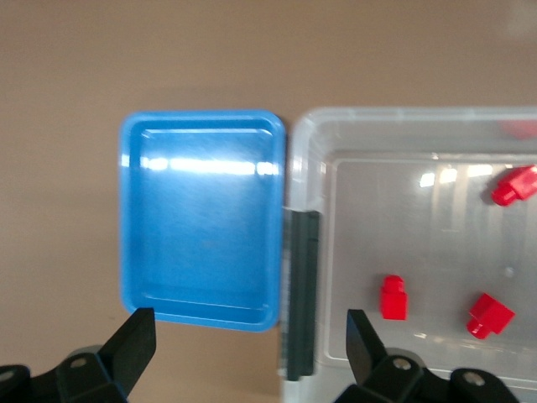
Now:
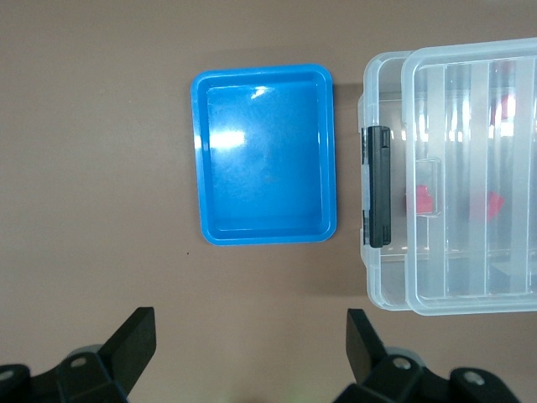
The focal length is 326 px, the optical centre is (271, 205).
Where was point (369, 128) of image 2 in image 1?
[293, 213]
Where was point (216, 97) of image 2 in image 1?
[152, 142]
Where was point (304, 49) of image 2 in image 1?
[257, 90]
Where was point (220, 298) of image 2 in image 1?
[142, 376]
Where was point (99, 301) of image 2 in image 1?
[15, 358]
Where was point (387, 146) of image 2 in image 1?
[315, 239]
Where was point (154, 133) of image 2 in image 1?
[85, 176]
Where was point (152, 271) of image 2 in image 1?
[72, 332]
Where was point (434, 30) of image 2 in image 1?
[427, 73]
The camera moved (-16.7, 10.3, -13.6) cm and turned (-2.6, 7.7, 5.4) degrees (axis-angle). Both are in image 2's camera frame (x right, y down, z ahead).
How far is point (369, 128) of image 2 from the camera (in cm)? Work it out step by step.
Match in image 1: (293, 213)
Lens distortion: small
Corrected for the turn = (293, 213) rotated by (2.6, -7.7, -5.4) degrees = (249, 198)
Parallax in x = 249 - 369 = -120 px
Pixels from centre = 249 - 271 = -22 px
Depth = (focal length × move right - pixels from centre × move ahead) / parallax = (326 × (-16.7) - (-22) × (-13.6)) / (-120) = (-5444.2 - 299.2) / (-120) = -5743.4 / (-120) = 47.9 cm
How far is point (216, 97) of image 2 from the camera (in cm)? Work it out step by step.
Match in image 1: (152, 142)
Lens distortion: small
Corrected for the turn = (152, 142) rotated by (2.6, -7.7, -5.4) degrees = (91, 137)
Parallax in x = 91 - 216 = -125 px
Pixels from centre = 91 - 271 = -180 px
Depth = (focal length × move right - pixels from centre × move ahead) / parallax = (326 × (-16.7) - (-180) × (-13.6)) / (-125) = (-5444.2 - 2448) / (-125) = -7892.2 / (-125) = 63.1 cm
